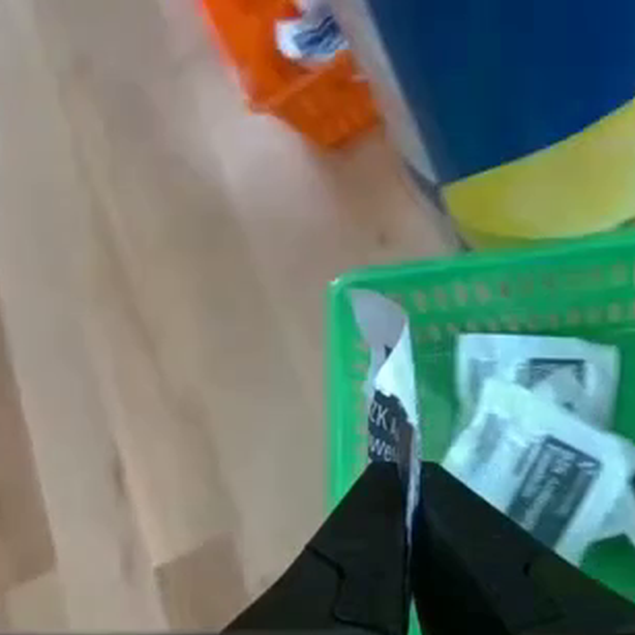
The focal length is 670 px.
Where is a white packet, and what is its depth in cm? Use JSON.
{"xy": [549, 466], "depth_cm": 21.8}
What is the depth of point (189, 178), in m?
0.320
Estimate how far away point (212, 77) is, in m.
0.332
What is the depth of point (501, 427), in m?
0.223
